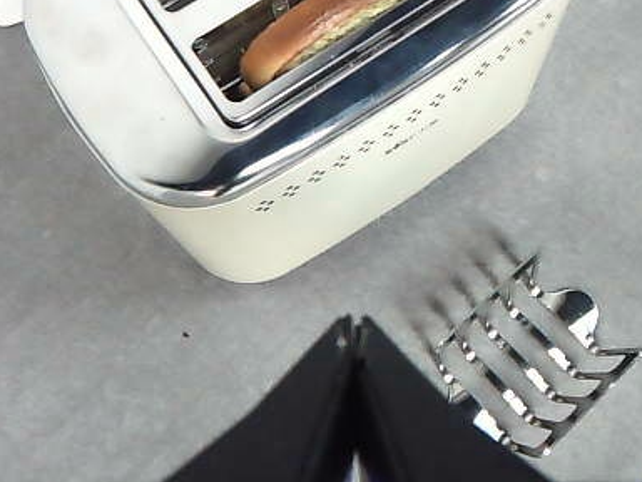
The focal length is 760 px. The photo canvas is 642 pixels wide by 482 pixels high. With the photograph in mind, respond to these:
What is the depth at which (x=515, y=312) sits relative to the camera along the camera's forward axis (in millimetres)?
468

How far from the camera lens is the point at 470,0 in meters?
0.322

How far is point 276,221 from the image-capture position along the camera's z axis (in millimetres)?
371

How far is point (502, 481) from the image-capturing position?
8.0cm

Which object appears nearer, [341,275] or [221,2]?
[221,2]

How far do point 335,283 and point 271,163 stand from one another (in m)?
0.180

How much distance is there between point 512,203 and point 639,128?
10.1 centimetres

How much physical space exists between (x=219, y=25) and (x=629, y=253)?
29.7 centimetres

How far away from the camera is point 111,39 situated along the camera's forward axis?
0.324 metres

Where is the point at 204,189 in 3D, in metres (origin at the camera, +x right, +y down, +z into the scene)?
(-0.047, -0.021, 0.310)

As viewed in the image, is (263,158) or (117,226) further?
(117,226)

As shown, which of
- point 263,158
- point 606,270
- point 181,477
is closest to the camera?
point 181,477

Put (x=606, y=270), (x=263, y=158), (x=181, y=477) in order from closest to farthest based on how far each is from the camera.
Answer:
(x=181, y=477) → (x=263, y=158) → (x=606, y=270)

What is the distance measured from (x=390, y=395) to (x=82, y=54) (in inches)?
10.57

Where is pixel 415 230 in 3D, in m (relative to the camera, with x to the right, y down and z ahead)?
(0.061, -0.007, 0.485)

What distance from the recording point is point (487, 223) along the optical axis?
19.05 inches

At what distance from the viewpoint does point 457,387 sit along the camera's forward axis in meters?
0.459

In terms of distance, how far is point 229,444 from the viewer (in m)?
0.090

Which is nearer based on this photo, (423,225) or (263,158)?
(263,158)

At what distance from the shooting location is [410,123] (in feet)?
1.166

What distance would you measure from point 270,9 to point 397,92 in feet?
0.233

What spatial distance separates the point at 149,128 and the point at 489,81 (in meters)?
0.171

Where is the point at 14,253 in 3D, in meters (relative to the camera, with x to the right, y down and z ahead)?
(-0.196, 0.007, 0.498)
